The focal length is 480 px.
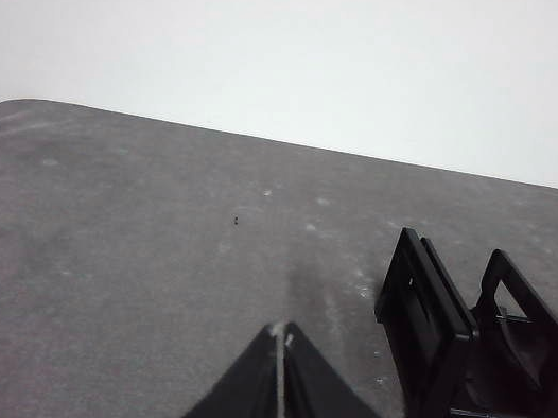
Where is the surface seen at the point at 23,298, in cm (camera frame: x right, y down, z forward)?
(-17.1, 6.0, 32.3)

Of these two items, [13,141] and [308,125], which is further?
[308,125]

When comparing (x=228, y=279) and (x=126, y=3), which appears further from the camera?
(x=126, y=3)

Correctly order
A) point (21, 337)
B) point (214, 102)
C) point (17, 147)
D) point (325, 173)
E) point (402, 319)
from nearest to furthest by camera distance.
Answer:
point (21, 337)
point (402, 319)
point (17, 147)
point (325, 173)
point (214, 102)

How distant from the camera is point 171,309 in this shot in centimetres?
33.8

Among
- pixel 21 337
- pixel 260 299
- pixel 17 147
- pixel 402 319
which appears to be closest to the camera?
pixel 21 337

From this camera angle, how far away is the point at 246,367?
97mm

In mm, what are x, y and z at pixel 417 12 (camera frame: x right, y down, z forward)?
(181, -257, 639)

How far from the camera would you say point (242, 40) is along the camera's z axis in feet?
2.174

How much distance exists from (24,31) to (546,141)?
753 millimetres

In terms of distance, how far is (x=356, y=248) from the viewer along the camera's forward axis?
1.524ft

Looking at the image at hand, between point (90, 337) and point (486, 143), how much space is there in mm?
619

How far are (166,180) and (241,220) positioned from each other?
0.109 meters

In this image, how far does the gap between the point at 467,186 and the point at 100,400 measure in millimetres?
577

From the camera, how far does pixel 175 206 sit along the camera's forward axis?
478 mm

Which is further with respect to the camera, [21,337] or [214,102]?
[214,102]

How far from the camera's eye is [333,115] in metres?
0.705

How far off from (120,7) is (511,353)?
611mm

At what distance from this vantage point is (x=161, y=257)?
39.4 cm

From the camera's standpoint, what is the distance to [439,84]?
0.680 meters

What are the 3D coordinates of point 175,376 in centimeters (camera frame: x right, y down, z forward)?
(-6.1, 10.0, 28.5)

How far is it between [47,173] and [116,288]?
211 mm

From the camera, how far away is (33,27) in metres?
0.664
